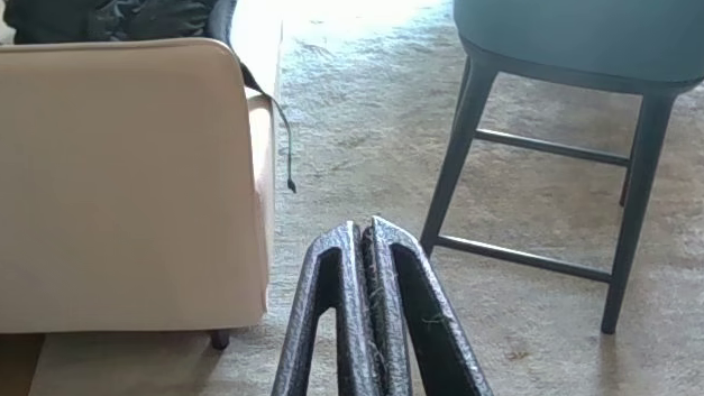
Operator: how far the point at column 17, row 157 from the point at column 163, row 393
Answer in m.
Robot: Approximately 0.525 metres.
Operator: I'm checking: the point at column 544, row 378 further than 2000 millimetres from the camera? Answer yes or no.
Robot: no
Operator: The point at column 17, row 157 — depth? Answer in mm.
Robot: Somewhere near 904 millimetres.
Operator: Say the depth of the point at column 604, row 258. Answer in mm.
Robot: 1497 millimetres.
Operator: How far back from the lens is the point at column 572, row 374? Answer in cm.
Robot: I'd estimate 129.1 centimetres.
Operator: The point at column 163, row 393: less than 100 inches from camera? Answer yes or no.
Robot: yes
